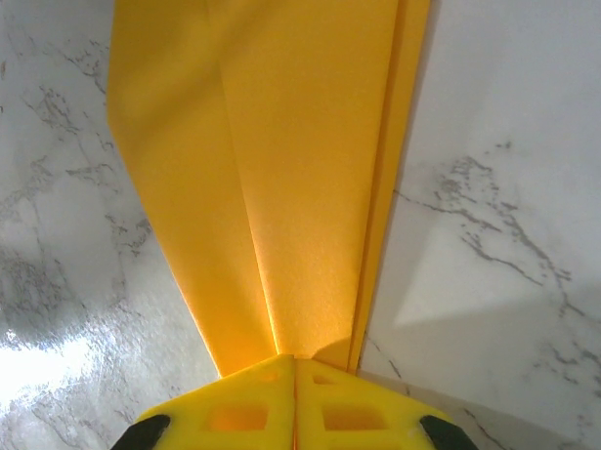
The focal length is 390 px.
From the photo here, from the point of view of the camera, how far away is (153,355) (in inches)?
4.84

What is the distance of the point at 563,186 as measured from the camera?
0.207 feet

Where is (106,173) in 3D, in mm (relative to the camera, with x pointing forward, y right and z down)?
(129, -66, -17)

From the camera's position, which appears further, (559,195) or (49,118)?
(49,118)

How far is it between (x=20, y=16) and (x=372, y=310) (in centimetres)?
17.5

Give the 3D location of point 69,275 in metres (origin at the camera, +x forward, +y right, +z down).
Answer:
(0.146, -0.089, 0.020)

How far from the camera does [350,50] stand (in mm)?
78

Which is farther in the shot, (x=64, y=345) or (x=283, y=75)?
(x=64, y=345)

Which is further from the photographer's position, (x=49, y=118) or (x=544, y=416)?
(x=49, y=118)

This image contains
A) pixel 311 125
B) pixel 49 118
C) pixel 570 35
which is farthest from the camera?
pixel 49 118

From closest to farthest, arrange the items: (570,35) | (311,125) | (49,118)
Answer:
(570,35)
(311,125)
(49,118)

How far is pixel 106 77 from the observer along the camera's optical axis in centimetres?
12.4

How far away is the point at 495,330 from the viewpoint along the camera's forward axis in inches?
2.75

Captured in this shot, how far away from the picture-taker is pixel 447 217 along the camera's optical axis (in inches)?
2.87

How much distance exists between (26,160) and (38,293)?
0.184 ft

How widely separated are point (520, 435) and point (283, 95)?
8.2cm

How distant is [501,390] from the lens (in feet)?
0.230

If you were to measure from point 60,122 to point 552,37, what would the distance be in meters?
0.152

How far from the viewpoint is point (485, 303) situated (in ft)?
0.231

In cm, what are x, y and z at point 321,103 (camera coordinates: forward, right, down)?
(8.2, 0.4, -2.6)

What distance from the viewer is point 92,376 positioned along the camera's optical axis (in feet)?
0.472

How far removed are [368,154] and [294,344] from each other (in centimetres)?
4.7

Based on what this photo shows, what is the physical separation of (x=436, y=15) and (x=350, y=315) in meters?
0.061
